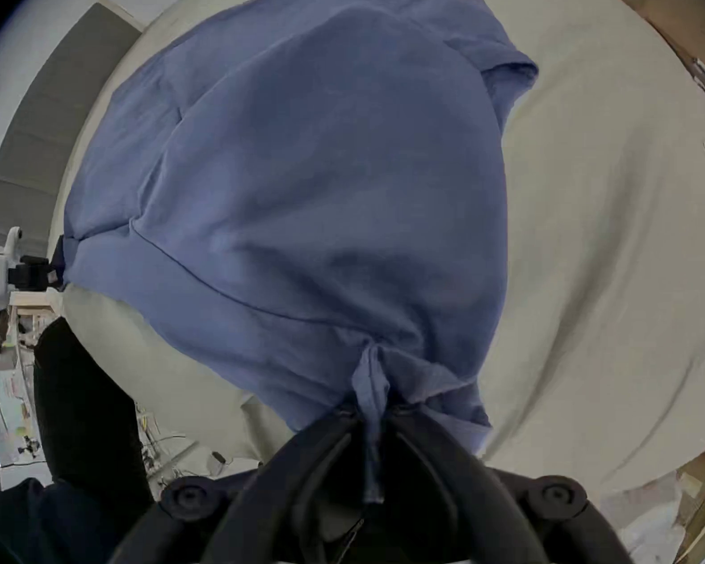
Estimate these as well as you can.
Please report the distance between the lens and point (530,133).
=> around 8.9 cm
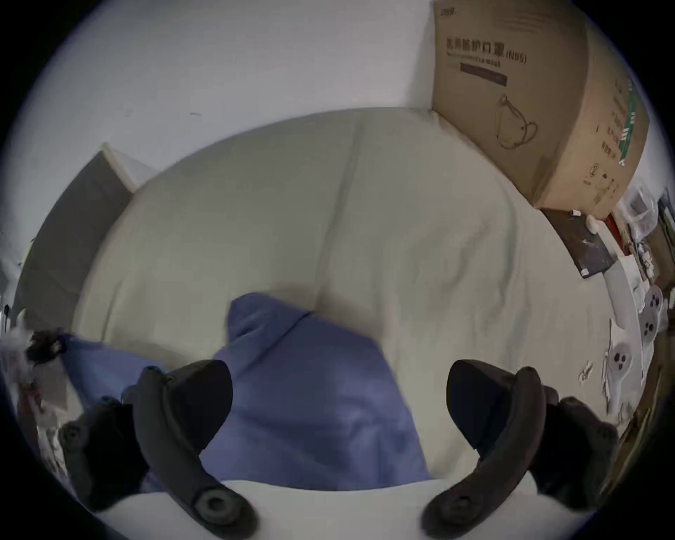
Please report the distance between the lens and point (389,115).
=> around 47.3 cm
